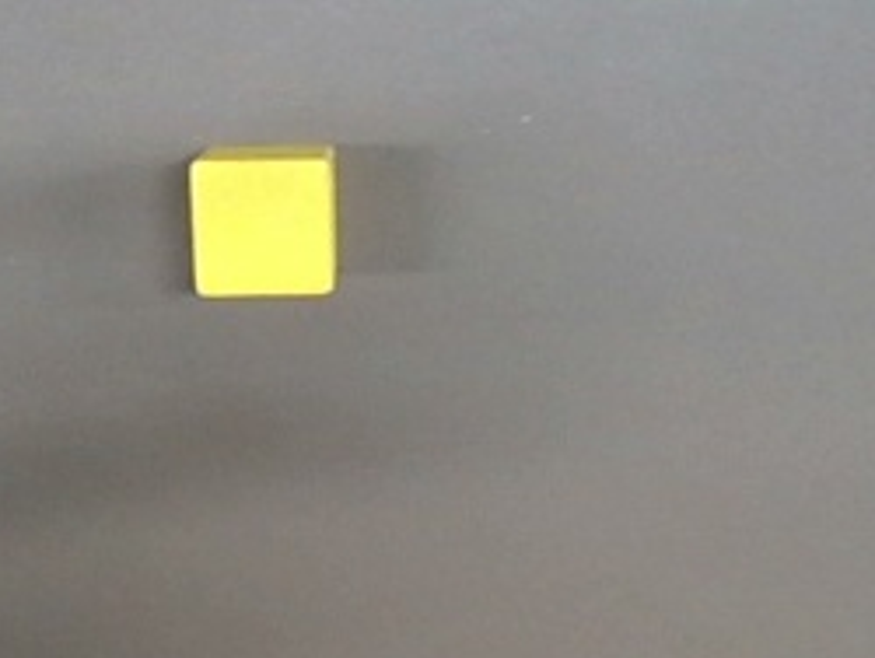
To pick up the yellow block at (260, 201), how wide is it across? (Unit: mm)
About 50 mm.
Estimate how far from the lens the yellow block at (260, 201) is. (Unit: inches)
About 19.1 in.
